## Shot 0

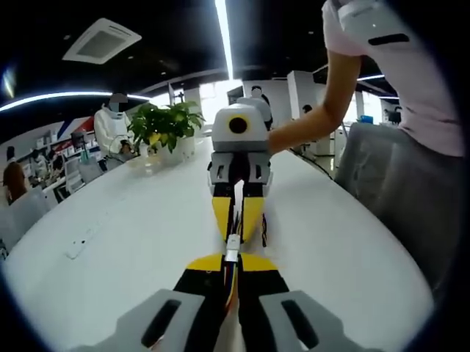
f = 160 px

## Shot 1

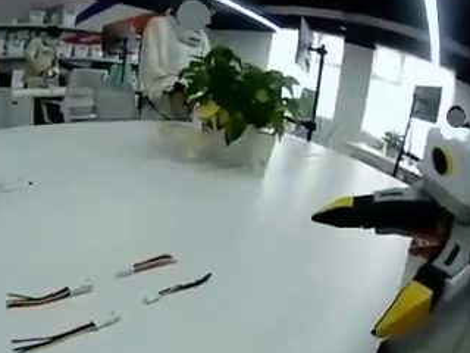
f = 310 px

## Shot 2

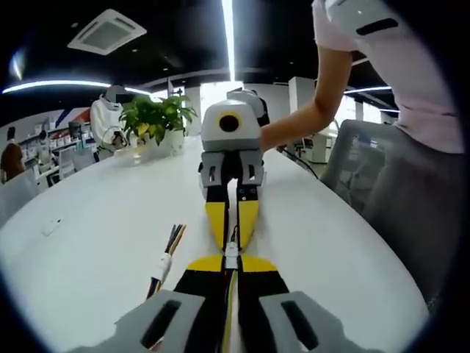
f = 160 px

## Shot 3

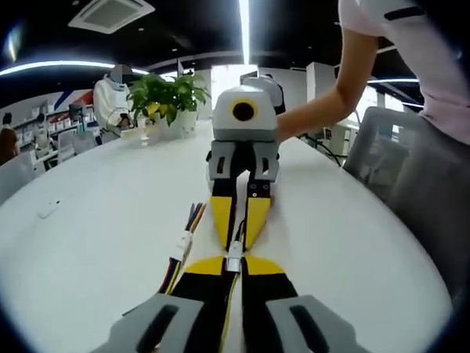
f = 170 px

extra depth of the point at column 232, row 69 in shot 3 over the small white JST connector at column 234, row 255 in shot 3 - 444.6 cm
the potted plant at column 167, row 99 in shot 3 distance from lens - 59.1 cm
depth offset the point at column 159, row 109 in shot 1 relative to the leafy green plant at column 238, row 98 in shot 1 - 71.8 cm
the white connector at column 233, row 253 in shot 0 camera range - 11.8 cm
